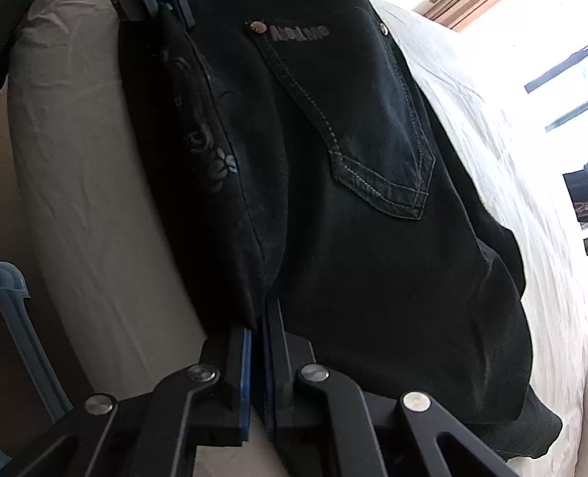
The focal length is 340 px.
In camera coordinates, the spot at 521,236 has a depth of 0.37 m.
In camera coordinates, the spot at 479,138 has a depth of 0.36 m.
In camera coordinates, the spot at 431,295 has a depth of 0.19 m.
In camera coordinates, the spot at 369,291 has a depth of 0.17 m.
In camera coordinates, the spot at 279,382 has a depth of 0.08 m.
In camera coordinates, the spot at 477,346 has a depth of 0.20 m.
